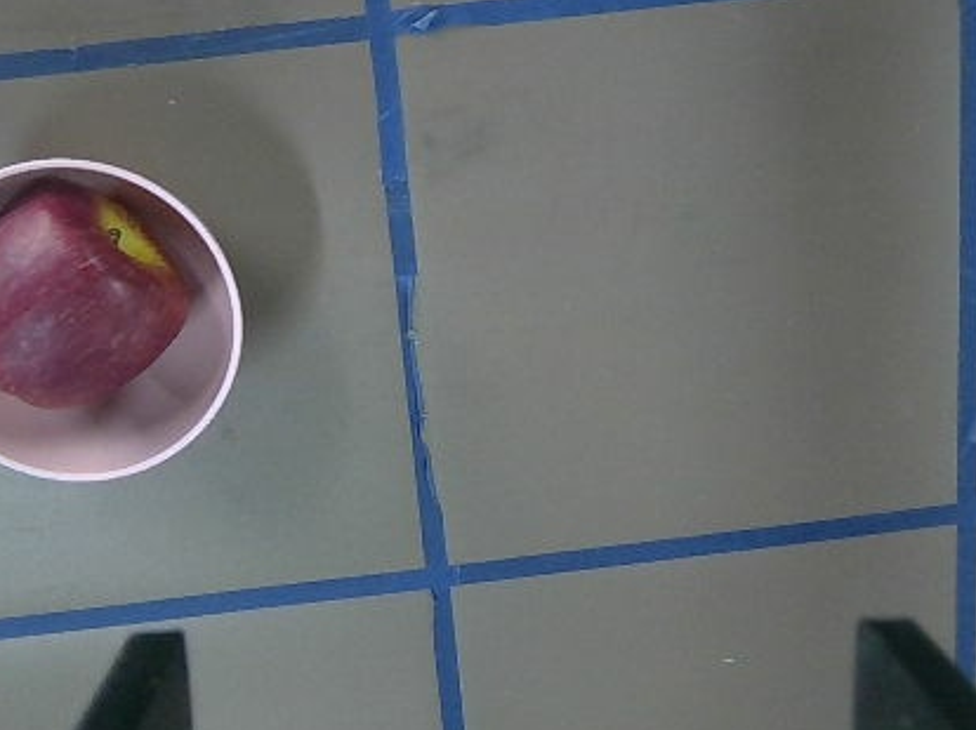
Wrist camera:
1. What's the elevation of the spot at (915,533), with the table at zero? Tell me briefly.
Relative to the table, the height of the spot at (915,533) is 0.0 centimetres.
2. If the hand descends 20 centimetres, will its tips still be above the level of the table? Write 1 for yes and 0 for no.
1.
